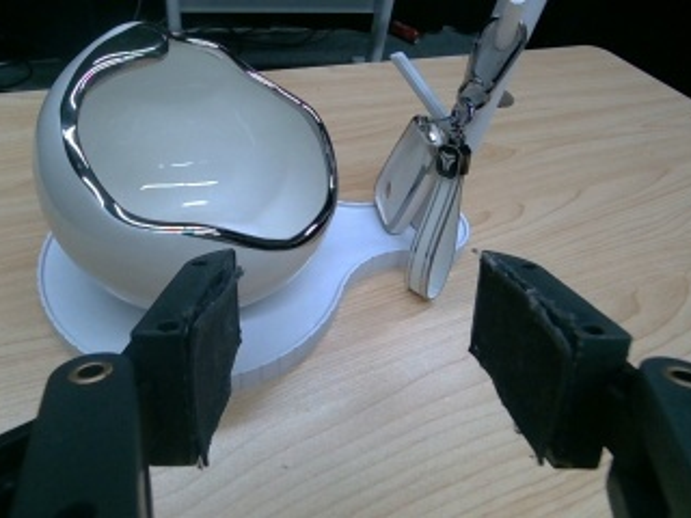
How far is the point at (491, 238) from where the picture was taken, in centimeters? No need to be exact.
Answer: around 33 cm
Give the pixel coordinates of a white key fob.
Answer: (422, 188)
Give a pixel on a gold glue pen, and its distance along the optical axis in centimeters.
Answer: not in frame
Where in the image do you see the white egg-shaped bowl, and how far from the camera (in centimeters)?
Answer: (182, 162), 25 cm
